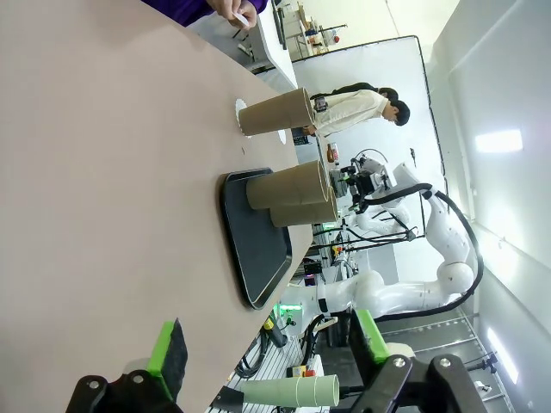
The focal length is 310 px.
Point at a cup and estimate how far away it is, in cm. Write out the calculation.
Position in the image: (286, 111)
Endpoints: (240, 126), (311, 105)
Apparent size = sqrt((311 - 240)**2 + (126 - 105)**2) = 74 px
Physical size ~ 16.6 cm
Depth = focal length * physical size / apparent size = 310 * 16.6 / 74 = 69.5 cm
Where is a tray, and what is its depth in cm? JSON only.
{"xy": [261, 249], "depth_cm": 66.3}
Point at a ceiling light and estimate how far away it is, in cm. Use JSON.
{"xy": [508, 141], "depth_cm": 245.2}
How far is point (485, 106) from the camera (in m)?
2.76
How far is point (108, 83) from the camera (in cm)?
30.1
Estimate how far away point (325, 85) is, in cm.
340.1
